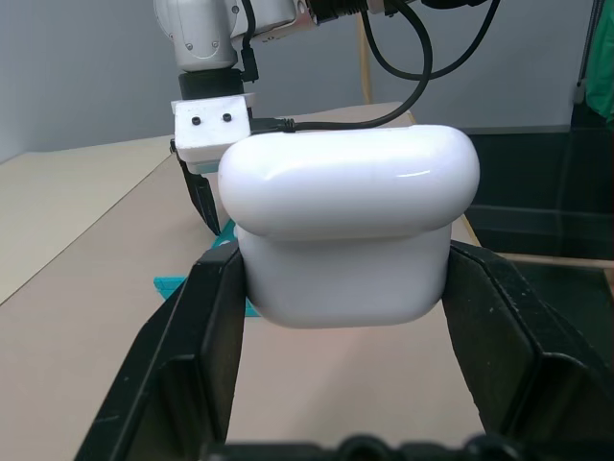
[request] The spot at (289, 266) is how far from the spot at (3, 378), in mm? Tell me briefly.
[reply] Somewhere around 250mm.
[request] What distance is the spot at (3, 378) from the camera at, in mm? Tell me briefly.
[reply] Roughly 231mm from the viewpoint.
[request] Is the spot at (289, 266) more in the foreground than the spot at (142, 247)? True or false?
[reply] true
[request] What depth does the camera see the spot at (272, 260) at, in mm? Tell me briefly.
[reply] 86mm, roughly.
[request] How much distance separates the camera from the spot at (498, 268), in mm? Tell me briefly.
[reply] Its depth is about 76mm.
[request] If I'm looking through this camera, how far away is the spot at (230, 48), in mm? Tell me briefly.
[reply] About 280mm from the camera.
